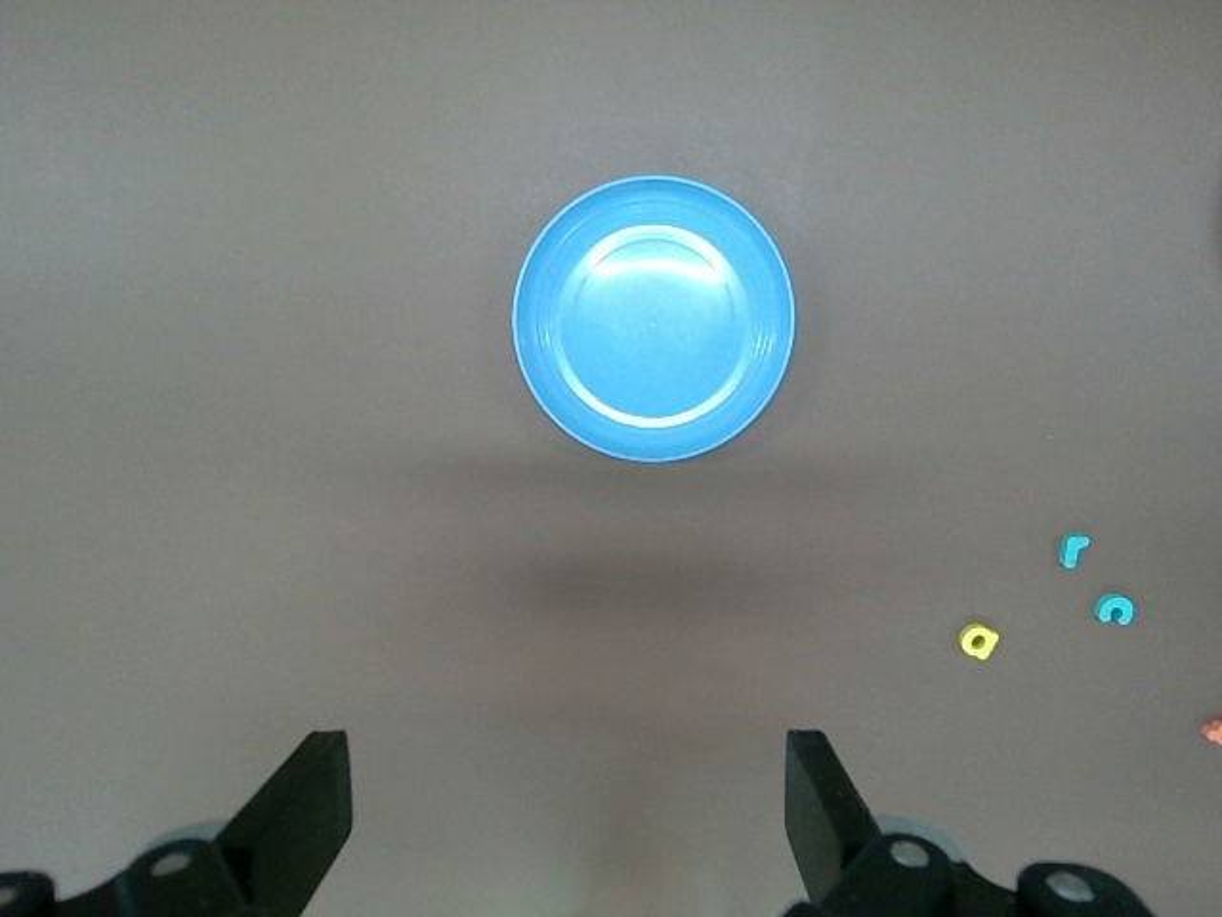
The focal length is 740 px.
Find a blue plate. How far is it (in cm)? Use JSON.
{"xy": [655, 295], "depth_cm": 53.5}
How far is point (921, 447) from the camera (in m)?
0.550
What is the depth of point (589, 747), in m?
0.616
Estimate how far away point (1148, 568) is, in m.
0.559
